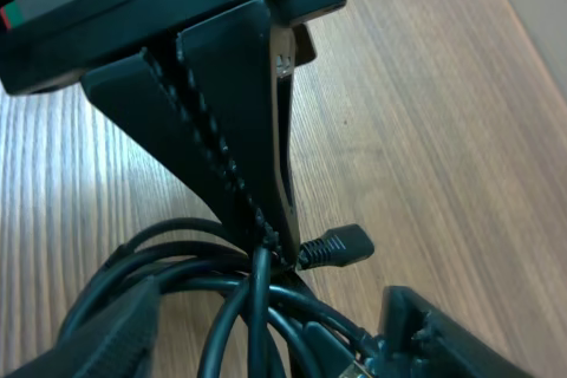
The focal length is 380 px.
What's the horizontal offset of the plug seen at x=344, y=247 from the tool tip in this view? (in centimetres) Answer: Looks like 2.5 cm to the right.
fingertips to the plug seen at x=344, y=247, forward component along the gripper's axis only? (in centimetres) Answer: 4.6 cm along the approach axis.
